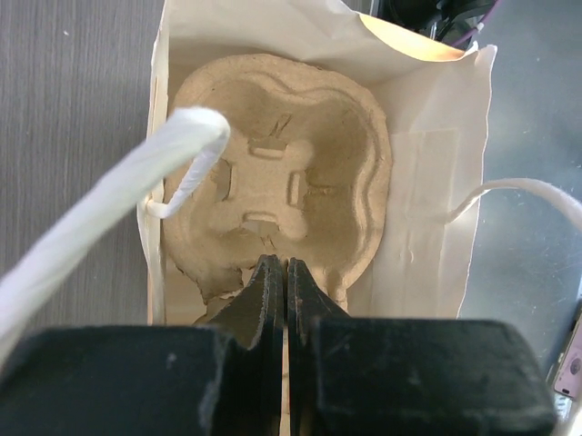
Relative to the camera, the spot at pixel (436, 240) sits at a depth of 16.2 cm.
Relative to the camera, the spot at pixel (194, 20) sits at a depth of 13.5 cm.
Relative to the camera, the spot at pixel (185, 41) sits at a depth of 14.7 cm.
Relative to the camera, the spot at pixel (292, 184) sits at a depth of 20.0 cm.
Relative to the camera, the spot at pixel (256, 218) sits at a depth of 19.1 cm.
Relative to the camera, the spot at pixel (223, 212) sits at a depth of 17.4 cm.
